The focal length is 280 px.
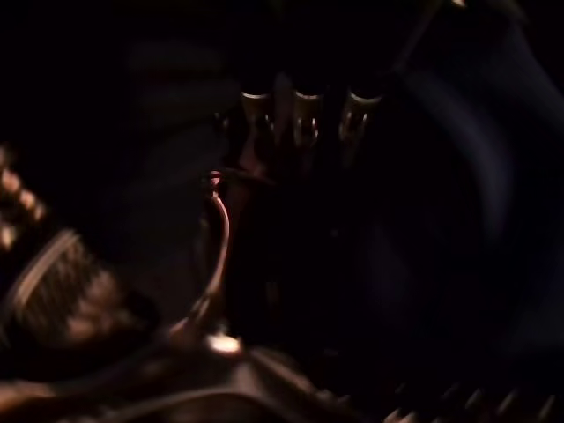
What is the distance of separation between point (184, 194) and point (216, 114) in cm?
2.3

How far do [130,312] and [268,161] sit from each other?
2.83 inches

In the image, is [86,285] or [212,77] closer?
[212,77]

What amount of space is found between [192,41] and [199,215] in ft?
0.157

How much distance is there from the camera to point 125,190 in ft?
0.226

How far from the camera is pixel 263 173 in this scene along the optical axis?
4.72 inches

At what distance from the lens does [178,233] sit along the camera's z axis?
0.268 feet

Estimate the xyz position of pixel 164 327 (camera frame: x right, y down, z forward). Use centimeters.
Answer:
(-3.4, 3.3, 9.1)

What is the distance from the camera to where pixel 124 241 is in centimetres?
7.8

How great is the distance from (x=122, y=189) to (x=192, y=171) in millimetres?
17

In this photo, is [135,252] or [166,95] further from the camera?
[135,252]

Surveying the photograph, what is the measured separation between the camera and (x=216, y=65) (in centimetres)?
5.3

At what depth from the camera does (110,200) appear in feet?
0.229

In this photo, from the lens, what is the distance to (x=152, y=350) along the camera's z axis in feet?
0.289

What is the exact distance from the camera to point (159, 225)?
0.078 m

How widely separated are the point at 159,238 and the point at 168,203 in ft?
0.041

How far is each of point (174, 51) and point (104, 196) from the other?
38 millimetres

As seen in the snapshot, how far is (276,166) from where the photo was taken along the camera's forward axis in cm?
11.2

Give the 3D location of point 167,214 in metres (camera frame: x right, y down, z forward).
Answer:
(-0.028, -0.003, 0.077)

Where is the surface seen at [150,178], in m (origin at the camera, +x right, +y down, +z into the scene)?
(-0.029, -0.011, 0.069)

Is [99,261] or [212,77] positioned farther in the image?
[99,261]
